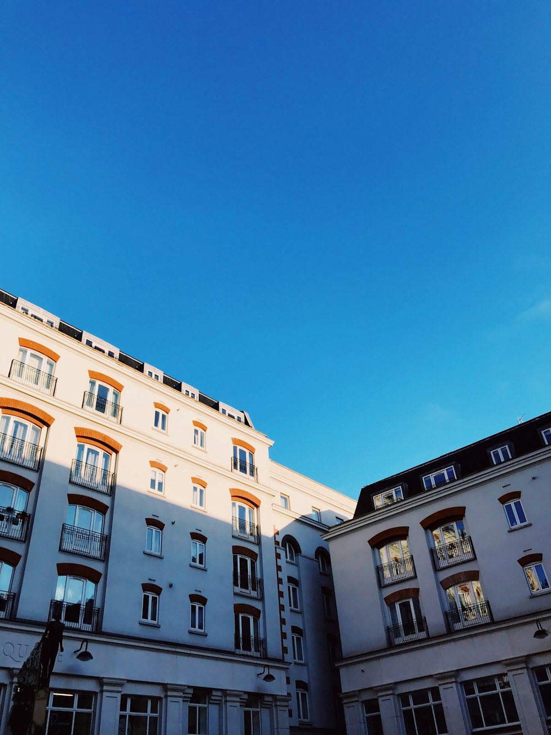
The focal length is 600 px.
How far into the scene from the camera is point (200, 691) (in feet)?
85.0

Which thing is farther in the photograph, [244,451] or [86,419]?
[244,451]

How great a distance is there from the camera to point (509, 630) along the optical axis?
87.8 ft

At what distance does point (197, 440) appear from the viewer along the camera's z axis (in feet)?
108

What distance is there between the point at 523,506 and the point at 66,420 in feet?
70.9

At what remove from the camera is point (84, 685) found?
72.7 feet

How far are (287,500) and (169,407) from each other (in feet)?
40.6

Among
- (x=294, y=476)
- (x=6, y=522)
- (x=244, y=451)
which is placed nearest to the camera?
(x=6, y=522)

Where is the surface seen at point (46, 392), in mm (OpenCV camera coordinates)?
(-10114, 1117, 26516)

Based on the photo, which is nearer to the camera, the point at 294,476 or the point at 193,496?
the point at 193,496

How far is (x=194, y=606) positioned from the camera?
1094 inches

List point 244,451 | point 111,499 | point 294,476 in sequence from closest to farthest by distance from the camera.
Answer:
point 111,499, point 244,451, point 294,476

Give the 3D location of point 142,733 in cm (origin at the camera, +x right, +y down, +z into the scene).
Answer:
(-513, 1409, 2320)

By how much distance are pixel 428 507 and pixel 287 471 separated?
11449 millimetres

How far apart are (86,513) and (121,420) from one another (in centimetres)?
516

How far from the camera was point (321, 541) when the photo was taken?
40562mm

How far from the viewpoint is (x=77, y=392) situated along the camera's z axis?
91.0 ft

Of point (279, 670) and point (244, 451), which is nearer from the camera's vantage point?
point (279, 670)

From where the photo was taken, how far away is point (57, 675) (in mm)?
21562

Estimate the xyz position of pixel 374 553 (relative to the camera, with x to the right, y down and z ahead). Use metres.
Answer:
(5.57, 10.41, 33.72)

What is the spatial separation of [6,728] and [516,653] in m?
20.4

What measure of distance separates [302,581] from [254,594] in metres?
7.26

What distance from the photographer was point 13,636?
20672 mm
